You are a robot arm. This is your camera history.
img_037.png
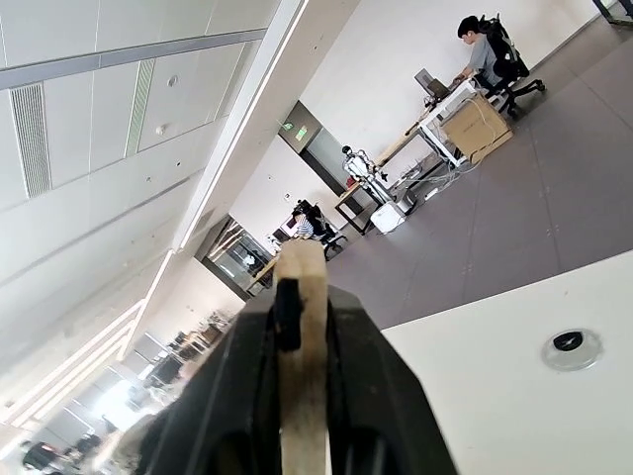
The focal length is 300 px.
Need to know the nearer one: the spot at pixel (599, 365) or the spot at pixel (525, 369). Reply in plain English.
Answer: The spot at pixel (599, 365) is nearer.
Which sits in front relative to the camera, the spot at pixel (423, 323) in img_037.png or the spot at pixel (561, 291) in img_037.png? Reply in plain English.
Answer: The closer one is the spot at pixel (561, 291) in img_037.png.
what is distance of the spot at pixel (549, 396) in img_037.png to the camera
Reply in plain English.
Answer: The spot at pixel (549, 396) in img_037.png sits about 29.2 cm away.
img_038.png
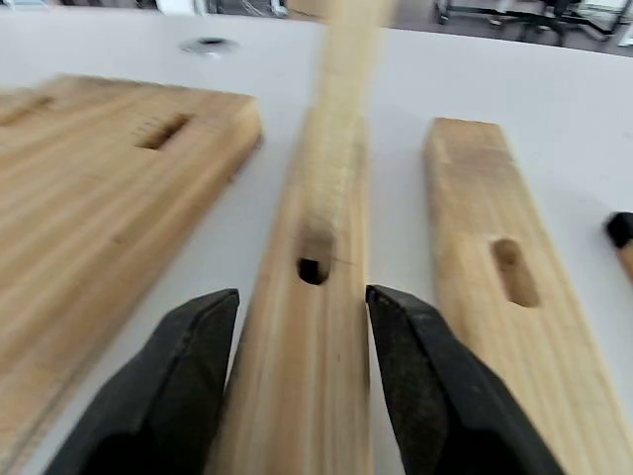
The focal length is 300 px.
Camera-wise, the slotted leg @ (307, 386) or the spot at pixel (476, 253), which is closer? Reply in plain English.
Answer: The slotted leg @ (307, 386) is nearer.
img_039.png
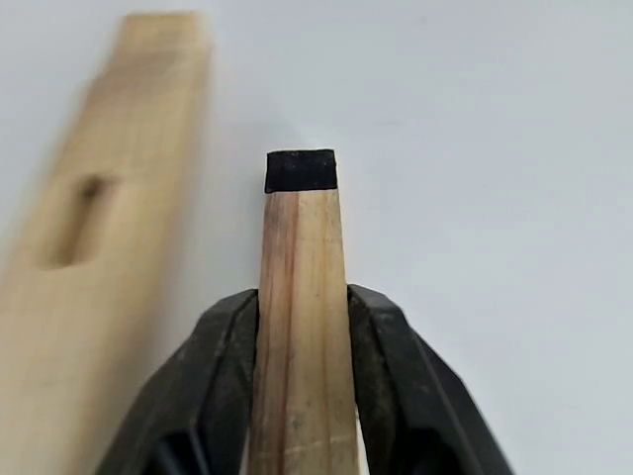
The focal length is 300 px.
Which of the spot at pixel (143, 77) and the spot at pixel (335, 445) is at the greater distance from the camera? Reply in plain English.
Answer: That would be the spot at pixel (143, 77).
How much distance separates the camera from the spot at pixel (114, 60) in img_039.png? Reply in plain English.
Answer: 13.0 cm from the camera.
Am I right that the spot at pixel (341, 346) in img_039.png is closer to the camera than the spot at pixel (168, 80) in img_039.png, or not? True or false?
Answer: true
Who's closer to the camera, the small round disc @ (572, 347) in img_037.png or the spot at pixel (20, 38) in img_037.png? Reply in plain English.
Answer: Closer: the small round disc @ (572, 347) in img_037.png
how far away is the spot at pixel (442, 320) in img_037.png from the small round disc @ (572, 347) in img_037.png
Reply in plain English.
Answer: Roughly 20.4 cm.
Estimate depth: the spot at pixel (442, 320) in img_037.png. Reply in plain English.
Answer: Depth: 50.7 cm.
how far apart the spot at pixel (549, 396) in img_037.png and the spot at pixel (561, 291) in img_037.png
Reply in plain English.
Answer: They're about 14.0 cm apart.
